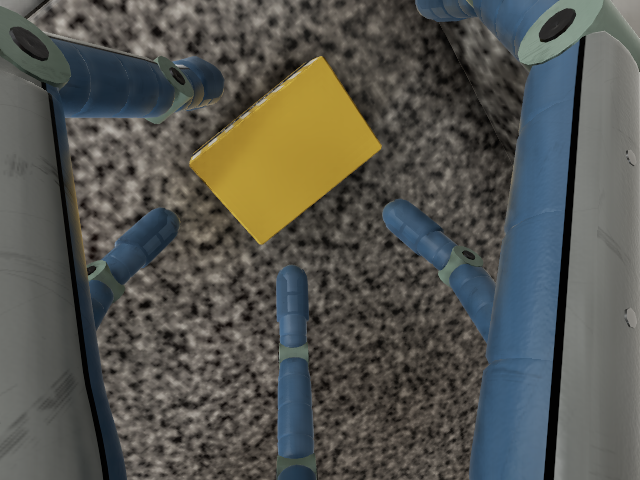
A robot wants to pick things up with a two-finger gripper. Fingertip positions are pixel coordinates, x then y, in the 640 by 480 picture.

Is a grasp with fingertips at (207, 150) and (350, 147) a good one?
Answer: No

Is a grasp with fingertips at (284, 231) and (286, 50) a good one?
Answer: Yes

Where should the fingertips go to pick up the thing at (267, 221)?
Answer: [[233, 87], [323, 203]]

